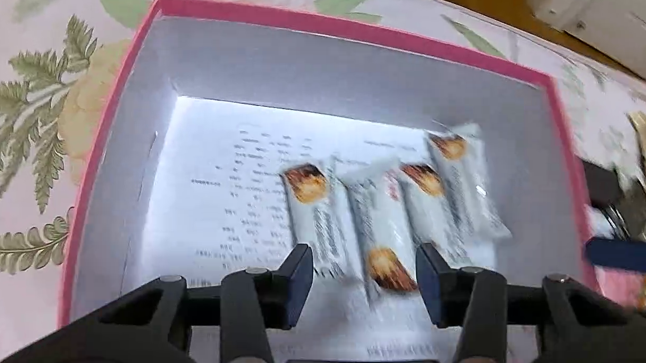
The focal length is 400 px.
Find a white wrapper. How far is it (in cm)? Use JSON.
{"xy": [374, 189], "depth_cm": 28.5}
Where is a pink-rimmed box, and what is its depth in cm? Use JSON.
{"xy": [195, 48], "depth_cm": 24.7}
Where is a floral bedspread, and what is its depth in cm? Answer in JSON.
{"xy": [31, 41], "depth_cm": 26.9}
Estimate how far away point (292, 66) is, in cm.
27.0
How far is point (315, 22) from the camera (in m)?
0.237
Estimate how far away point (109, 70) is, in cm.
28.4
